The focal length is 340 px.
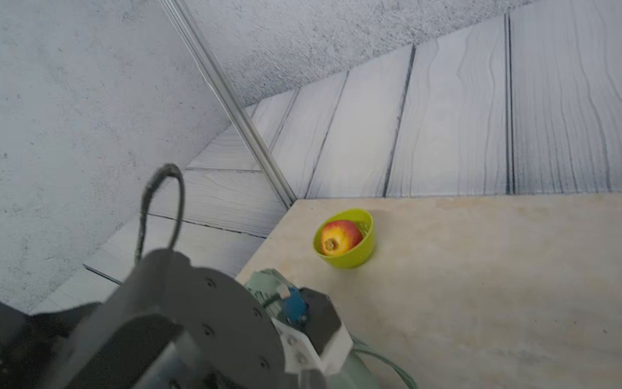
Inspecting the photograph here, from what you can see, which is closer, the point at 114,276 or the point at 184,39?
the point at 114,276

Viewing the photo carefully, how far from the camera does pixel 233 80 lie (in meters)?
0.720

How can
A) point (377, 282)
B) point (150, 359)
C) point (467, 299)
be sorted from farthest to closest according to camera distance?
point (377, 282), point (467, 299), point (150, 359)

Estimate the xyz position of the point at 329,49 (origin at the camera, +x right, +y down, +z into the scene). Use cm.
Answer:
(3.1, -23.0, 57.2)

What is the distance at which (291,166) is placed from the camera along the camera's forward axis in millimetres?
779

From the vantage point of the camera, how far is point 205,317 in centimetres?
12.3

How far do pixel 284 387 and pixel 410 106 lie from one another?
0.521 metres

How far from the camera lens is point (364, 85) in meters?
0.574

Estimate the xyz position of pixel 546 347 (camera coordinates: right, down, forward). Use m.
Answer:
(0.232, 0.140, 0.355)

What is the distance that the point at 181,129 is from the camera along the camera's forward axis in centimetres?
65.6

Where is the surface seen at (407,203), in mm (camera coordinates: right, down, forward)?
(168, 15, 613)

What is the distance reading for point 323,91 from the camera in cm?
62.7

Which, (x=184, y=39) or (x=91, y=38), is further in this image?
(x=184, y=39)

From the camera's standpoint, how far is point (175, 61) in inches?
25.36

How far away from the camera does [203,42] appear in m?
0.657

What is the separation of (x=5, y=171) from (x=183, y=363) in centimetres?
52.8

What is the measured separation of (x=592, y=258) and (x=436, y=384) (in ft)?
0.724

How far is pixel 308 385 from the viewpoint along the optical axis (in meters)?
0.087

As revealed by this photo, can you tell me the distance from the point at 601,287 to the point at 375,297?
24.7 centimetres

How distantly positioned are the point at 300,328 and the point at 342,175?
0.516m

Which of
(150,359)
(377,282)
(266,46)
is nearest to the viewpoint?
(150,359)

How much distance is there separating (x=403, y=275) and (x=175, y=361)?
427 mm

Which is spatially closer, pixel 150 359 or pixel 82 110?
pixel 150 359
